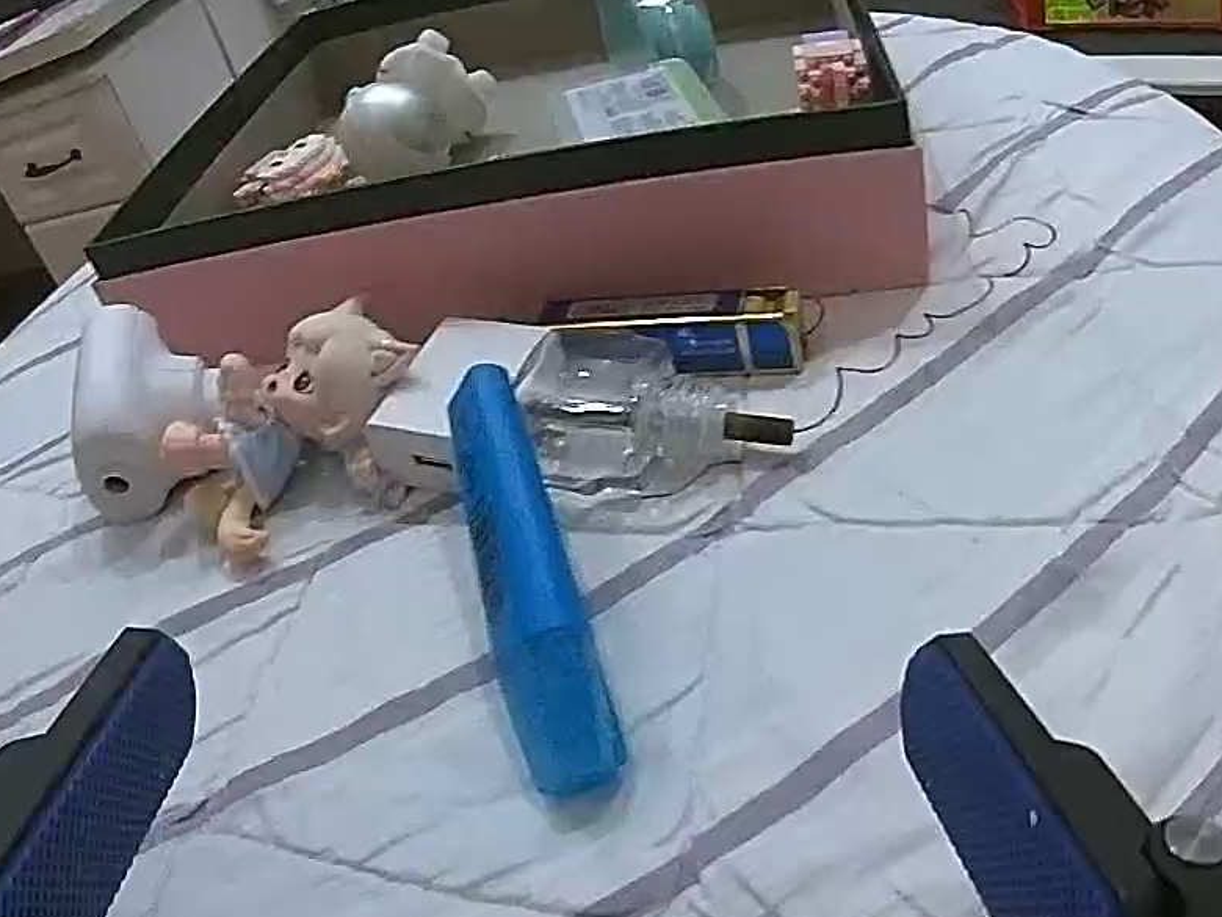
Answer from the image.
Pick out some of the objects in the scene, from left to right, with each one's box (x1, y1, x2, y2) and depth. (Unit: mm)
- small doll figurine: [161, 298, 417, 567]; 269 mm
- white bear figurine: [334, 30, 497, 182]; 386 mm
- white small box: [367, 318, 550, 492]; 260 mm
- blue battery pack: [450, 364, 627, 798]; 183 mm
- clear glass bottle: [517, 332, 794, 491]; 254 mm

